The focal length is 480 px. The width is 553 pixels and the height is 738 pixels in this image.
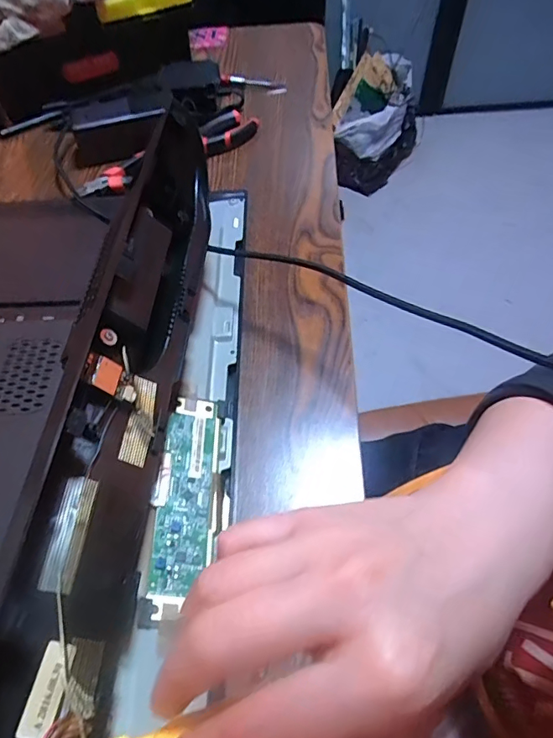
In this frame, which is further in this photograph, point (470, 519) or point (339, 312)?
point (339, 312)

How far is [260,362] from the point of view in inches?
16.50

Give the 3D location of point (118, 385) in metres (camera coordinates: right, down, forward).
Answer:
(-0.099, 0.011, 0.295)

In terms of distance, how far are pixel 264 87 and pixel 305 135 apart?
113 millimetres

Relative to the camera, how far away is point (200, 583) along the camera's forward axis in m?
0.146

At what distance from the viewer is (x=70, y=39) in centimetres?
62.1

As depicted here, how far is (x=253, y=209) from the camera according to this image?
538mm

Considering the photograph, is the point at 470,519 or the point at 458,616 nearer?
the point at 458,616

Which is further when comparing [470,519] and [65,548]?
[65,548]

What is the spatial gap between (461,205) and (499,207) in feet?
0.372

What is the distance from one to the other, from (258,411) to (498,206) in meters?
1.435

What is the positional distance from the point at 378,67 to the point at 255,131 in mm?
1203

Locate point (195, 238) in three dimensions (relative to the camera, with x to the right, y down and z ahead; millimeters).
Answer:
(-70, -110, 412)

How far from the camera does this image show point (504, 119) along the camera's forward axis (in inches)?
63.30

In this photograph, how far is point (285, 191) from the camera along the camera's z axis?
570 millimetres

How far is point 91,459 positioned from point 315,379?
0.198 meters

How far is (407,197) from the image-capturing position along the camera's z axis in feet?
5.094

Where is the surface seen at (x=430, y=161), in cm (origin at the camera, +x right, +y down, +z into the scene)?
(47.9, -65.0, 158.5)

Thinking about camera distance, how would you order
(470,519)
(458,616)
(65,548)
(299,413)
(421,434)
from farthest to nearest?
(421,434) → (299,413) → (65,548) → (470,519) → (458,616)

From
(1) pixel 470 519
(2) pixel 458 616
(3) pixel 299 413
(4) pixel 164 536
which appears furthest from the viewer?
(3) pixel 299 413

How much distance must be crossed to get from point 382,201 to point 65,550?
4.982ft

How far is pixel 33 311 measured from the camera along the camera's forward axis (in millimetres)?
398

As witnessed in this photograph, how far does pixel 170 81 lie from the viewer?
60.6 cm
